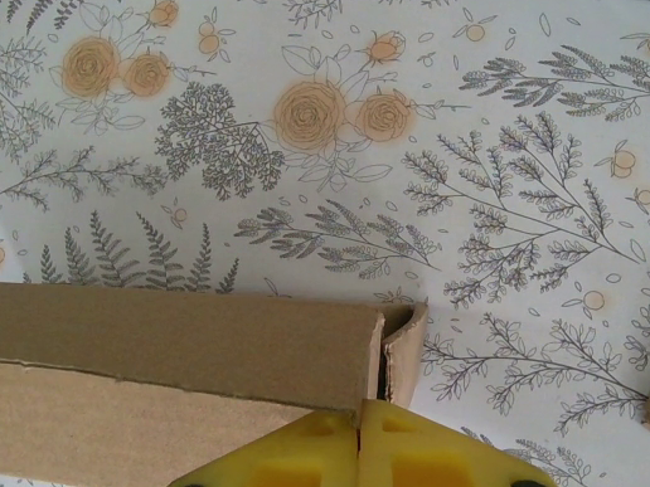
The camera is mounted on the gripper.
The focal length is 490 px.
| fingertips → the box at (100, 388) | 0.052 meters |
